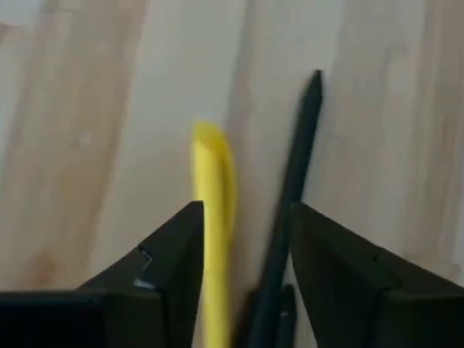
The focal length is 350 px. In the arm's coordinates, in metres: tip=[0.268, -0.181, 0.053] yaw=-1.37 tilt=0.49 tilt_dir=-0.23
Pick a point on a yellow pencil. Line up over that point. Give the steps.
Yellow pencil: at (214, 207)
Where the gripper would land: (205, 206)
Offset right in the picture ≈ 0.001 m
Offset up in the picture ≈ 0.001 m
Picture right, in the arm's axes = (cos(yaw), sin(yaw)) = (cos(-1.37), sin(-1.37)) = (0.199, -0.980)
Picture up, in the arm's axes = (-sin(yaw), cos(yaw)) = (0.980, 0.199)
Move = offset right * picture right + offset up * picture up = 0.001 * (0.199, -0.980) + 0.001 * (0.980, 0.199) = (0.001, -0.001) m
New position = tip + move = (0.268, -0.181) + (0.001, -0.001) = (0.269, -0.182) m
Length of the move = sqrt(0.001^2 + (-0.001)^2) = 0.001 m
Lined up to begin with (within 0.02 m)? 0.001 < 0.02, so yes
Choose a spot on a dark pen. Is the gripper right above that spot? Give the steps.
Dark pen: at (299, 163)
Where the gripper would land: (205, 206)
Offset right in the picture ≈ 0.049 m
Offset up in the picture ≈ 0.022 m
Picture right, in the arm's axes = (cos(yaw), sin(yaw)) = (cos(-1.37), sin(-1.37)) = (0.199, -0.980)
Picture up, in the arm's axes = (-sin(yaw), cos(yaw)) = (0.980, 0.199)
Move = offset right * picture right + offset up * picture up = 0.049 * (0.199, -0.980) + 0.022 * (0.980, 0.199) = (0.031, -0.044) m
New position = tip + move = (0.268, -0.181) + (0.031, -0.044) = (0.299, -0.225) m
Length of the move = sqrt(0.031^2 + (-0.044)^2) = 0.054 m
Lined up (within 0.02 m)? 0.054 >= 0.02, so no
